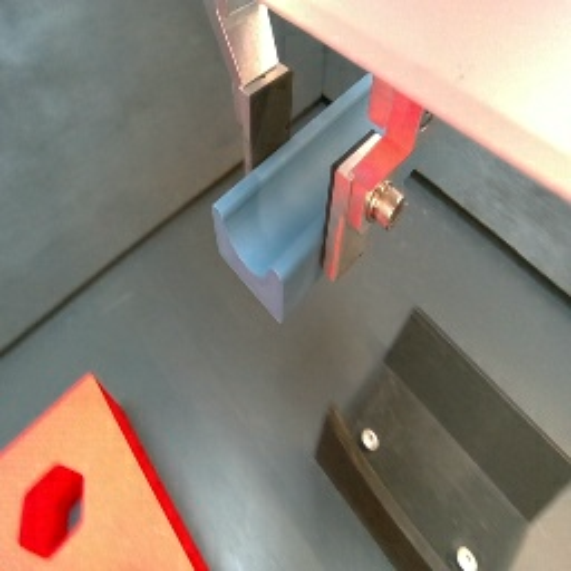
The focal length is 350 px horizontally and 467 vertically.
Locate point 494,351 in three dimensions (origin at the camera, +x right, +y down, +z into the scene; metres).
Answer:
(0.173, 0.038, 0.279)

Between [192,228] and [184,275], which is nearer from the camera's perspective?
[184,275]

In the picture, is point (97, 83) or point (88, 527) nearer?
point (88, 527)

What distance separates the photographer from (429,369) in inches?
9.85

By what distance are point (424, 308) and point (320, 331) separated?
0.300ft

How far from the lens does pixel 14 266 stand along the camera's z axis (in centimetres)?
27.3

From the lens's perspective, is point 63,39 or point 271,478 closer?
point 271,478

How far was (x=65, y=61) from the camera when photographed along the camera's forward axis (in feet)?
0.91

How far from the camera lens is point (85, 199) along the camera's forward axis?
0.29 meters

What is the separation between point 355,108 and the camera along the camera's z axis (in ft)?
0.59

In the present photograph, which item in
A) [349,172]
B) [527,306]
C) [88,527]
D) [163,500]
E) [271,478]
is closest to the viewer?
[349,172]

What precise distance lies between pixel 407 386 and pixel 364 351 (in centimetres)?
3.8

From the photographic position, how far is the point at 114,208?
305 millimetres

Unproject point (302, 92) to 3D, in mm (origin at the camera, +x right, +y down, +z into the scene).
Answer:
(26, -163, 388)

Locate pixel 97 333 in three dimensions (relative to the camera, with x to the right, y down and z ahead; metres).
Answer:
(-0.150, 0.028, 0.287)

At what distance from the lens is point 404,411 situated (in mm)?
253

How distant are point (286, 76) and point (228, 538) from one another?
208 millimetres

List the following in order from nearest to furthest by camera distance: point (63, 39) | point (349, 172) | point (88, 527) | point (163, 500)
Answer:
point (349, 172) < point (88, 527) < point (163, 500) < point (63, 39)

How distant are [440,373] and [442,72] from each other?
21.2 centimetres

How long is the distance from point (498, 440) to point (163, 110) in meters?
0.33

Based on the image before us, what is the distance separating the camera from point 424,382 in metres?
0.25

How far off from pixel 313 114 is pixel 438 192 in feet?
0.50

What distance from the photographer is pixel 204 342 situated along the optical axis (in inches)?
11.16
